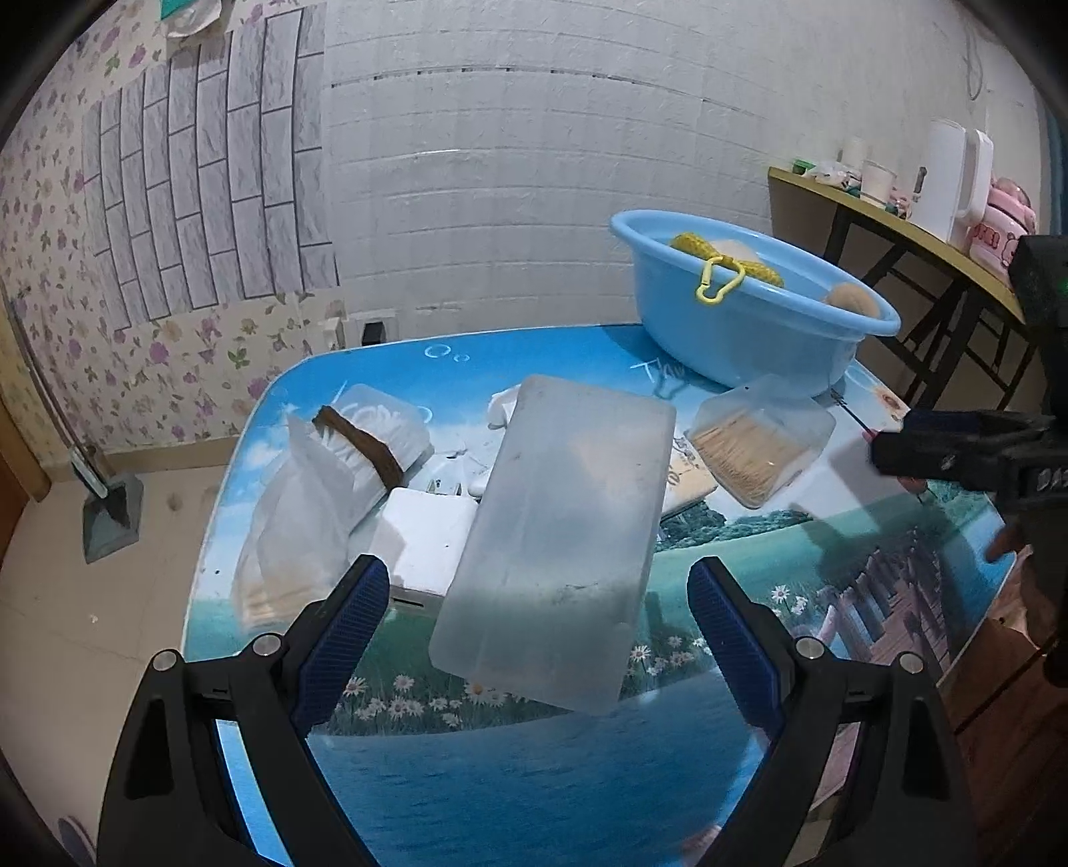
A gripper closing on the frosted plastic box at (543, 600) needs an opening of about 0.055 meters.
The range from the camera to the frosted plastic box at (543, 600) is 0.111 meters.
